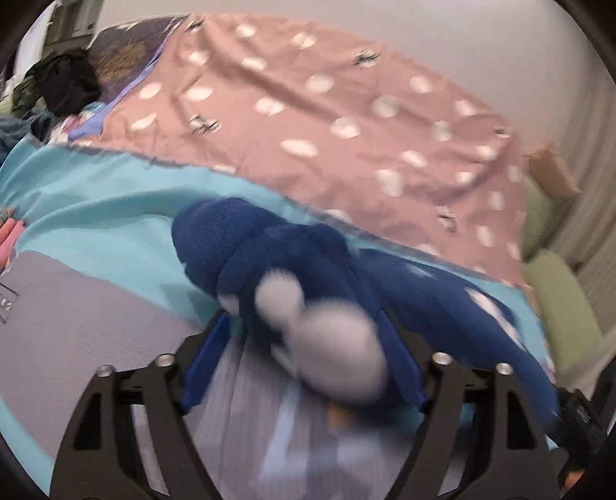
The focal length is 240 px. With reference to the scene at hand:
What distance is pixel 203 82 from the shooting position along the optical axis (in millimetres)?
493

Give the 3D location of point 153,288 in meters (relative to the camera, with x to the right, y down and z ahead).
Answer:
(-0.141, 0.036, 0.189)

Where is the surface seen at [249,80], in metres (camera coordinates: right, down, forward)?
(-0.150, -0.460, 0.509)

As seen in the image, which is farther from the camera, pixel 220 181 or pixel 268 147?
pixel 268 147

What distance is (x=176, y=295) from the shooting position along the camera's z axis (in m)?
0.195

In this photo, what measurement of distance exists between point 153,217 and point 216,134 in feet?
0.736

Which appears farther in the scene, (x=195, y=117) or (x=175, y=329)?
(x=195, y=117)

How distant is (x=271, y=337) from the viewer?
0.134 metres

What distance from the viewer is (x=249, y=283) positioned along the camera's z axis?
138 mm

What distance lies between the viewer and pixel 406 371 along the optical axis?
0.077 m

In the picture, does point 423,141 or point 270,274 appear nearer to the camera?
point 270,274

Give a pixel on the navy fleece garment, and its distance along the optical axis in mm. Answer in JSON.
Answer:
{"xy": [293, 269], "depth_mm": 134}

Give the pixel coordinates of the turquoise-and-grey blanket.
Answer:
[89, 308]

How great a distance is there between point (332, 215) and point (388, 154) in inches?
10.95

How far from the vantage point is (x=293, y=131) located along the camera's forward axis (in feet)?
1.524

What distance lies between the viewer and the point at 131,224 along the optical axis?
0.241 meters

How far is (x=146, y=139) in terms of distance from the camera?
37.0 cm

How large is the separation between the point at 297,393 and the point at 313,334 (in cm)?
6.2

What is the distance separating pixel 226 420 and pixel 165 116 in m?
0.589
